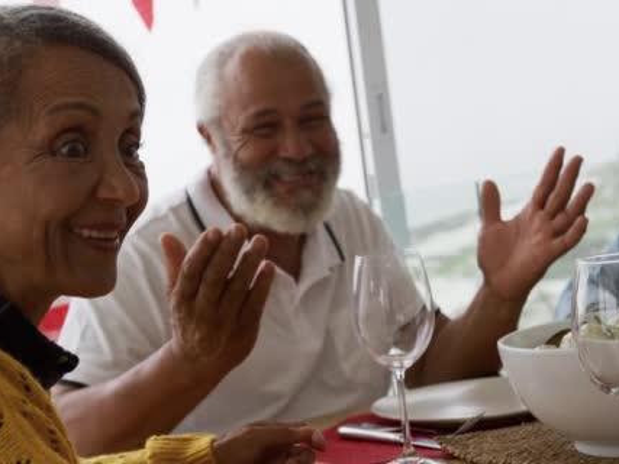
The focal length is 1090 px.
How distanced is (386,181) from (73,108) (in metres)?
2.57

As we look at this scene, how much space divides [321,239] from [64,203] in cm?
103

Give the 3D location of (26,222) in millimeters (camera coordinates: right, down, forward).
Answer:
(-288, -10, 1115)

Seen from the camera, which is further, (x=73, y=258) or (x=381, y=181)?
(x=381, y=181)

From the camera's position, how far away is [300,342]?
199cm

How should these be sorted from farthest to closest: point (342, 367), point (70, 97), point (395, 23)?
1. point (395, 23)
2. point (342, 367)
3. point (70, 97)

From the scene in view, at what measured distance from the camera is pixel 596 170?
3.70 m

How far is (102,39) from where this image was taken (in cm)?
118

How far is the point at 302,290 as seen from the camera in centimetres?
203

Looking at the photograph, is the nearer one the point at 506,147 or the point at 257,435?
the point at 257,435

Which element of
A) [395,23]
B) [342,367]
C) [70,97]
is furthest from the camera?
[395,23]

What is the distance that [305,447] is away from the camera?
1.31 metres

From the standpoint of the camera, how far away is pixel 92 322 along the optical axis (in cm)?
187

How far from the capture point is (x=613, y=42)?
3.70 meters

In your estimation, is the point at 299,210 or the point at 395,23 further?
the point at 395,23

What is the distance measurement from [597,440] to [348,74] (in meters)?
2.54

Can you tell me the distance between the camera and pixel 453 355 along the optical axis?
187 centimetres

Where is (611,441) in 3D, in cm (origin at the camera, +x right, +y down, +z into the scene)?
(32, 22, 115)

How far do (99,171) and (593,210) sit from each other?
2.79m

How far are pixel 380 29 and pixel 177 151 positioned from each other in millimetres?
857

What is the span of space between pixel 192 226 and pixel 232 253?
61cm

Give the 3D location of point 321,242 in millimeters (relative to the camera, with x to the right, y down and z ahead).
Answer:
(23, 21, 2127)

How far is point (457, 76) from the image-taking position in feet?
12.1
